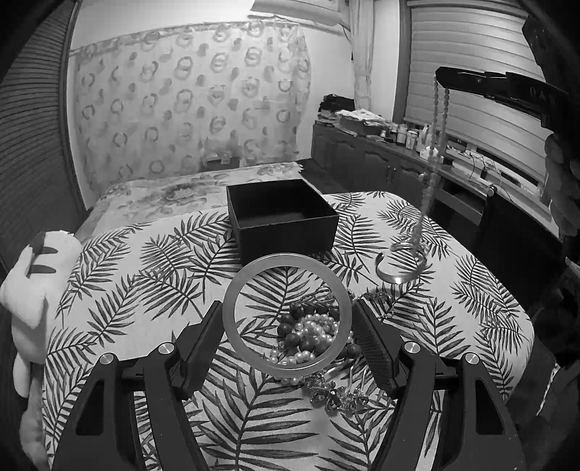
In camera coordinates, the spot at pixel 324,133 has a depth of 2.01 m.
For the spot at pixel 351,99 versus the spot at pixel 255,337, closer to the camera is the spot at pixel 255,337.
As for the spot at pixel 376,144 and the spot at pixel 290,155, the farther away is the spot at pixel 290,155.
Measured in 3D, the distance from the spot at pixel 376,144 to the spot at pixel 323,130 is 0.74 m.
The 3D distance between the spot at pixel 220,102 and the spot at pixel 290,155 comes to 0.91 m.
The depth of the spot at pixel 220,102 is 1.66 m.
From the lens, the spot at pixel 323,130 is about 2.01 m away.
